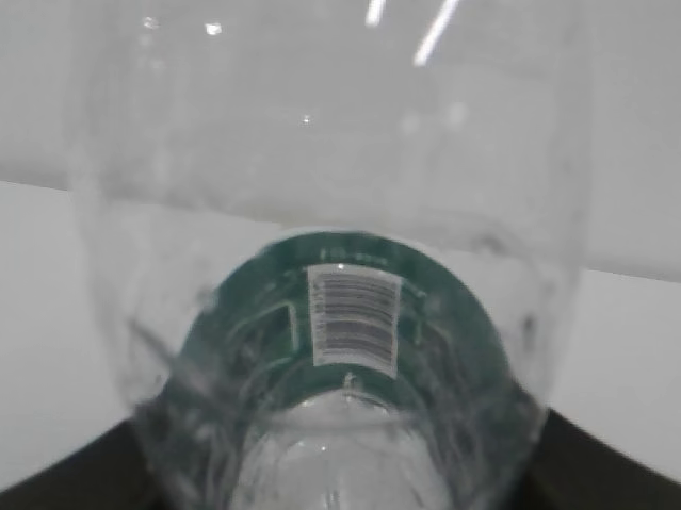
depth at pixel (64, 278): 330 millimetres
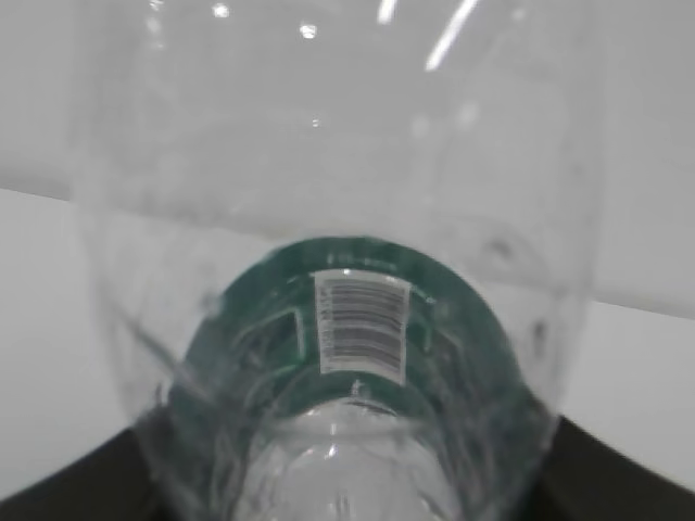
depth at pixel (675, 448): 265 millimetres
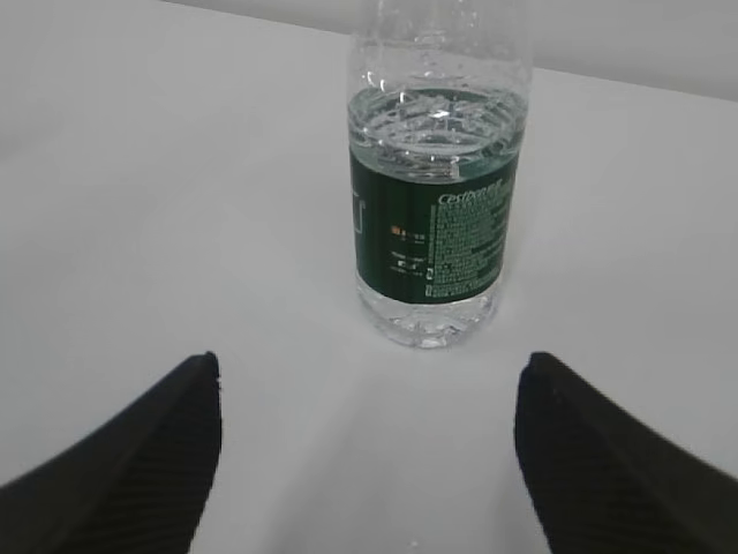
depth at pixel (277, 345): 233 millimetres
